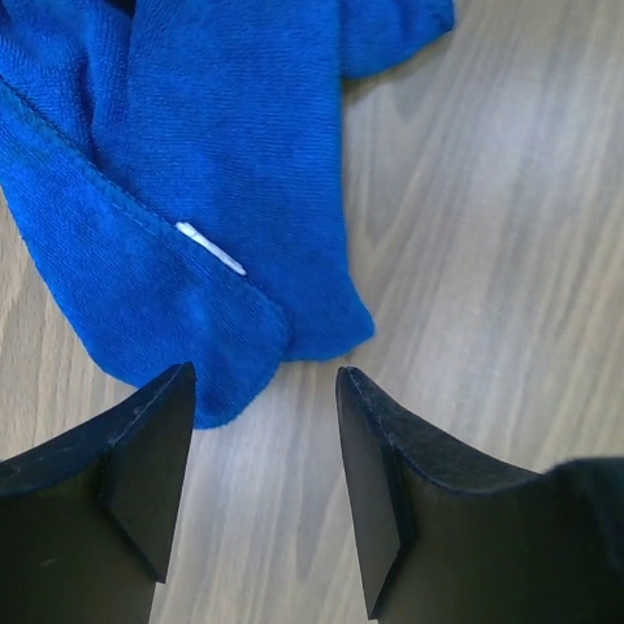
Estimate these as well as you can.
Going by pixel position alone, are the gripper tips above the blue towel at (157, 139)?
No.
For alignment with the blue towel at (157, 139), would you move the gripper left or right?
Should be left.
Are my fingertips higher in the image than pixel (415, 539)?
Yes.
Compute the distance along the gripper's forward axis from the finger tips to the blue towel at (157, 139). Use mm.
Still 53 millimetres.
